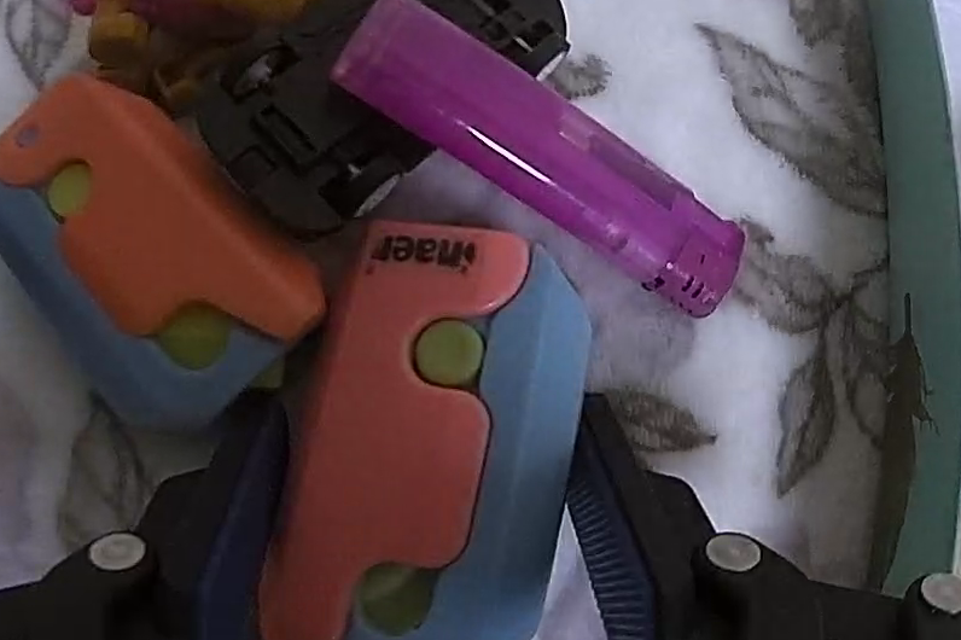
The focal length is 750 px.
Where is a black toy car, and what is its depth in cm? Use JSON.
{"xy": [284, 132], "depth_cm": 11.9}
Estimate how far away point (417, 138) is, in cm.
12.1
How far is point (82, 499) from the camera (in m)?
0.118
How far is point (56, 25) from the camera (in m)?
0.164
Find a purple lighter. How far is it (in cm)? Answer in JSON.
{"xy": [405, 60], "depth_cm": 11.5}
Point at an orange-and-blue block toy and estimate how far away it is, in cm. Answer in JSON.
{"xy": [163, 284], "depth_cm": 11.5}
